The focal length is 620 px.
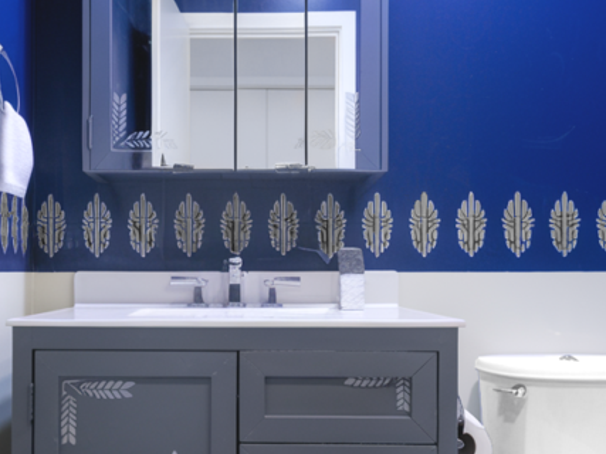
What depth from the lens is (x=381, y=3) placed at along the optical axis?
1762 mm

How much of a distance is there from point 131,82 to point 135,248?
18.4 inches

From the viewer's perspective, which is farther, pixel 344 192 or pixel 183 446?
pixel 344 192

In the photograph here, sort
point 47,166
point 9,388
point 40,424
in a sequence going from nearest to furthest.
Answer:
point 40,424
point 9,388
point 47,166

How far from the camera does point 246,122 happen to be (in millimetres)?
1711

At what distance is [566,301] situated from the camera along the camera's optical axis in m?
1.89

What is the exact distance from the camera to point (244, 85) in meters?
1.72

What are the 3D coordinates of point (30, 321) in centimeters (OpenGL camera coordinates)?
(-55, -19, -118)

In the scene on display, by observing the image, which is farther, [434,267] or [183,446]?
[434,267]

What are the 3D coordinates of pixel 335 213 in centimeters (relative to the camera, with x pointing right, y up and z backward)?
(8, 3, -186)

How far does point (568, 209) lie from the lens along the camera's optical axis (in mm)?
1913

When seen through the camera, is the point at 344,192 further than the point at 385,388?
Yes

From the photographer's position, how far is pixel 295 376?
4.01 feet

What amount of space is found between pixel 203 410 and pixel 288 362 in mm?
195

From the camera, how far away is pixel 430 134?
1897mm

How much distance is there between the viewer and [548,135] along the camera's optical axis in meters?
1.92

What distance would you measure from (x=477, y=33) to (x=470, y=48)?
49 millimetres

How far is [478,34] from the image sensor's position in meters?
1.94

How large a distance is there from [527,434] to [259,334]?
786mm

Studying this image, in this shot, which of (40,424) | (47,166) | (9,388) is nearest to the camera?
(40,424)

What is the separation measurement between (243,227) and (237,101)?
0.36 metres

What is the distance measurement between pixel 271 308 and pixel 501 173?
0.78m

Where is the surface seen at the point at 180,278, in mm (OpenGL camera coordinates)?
(-357, -153, -1749)
